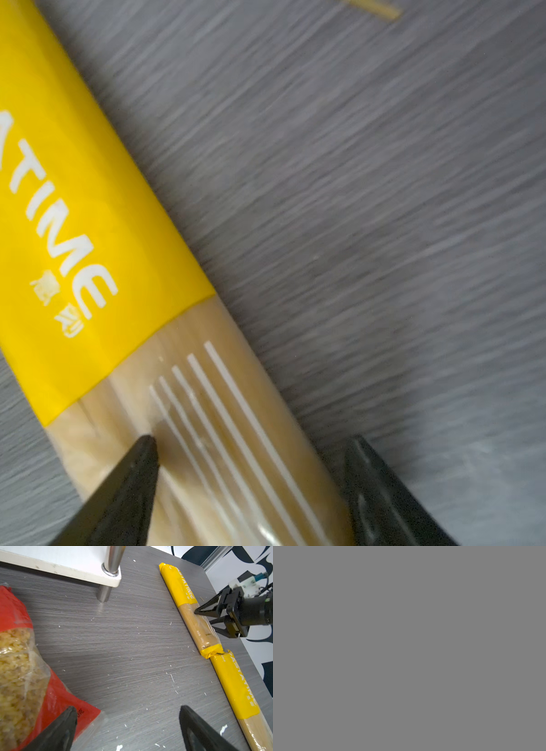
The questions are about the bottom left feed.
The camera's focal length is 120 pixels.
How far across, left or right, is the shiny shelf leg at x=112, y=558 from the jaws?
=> 0.019 m left.
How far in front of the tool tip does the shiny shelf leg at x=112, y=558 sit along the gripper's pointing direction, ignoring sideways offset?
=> The shiny shelf leg at x=112, y=558: 0.161 m.
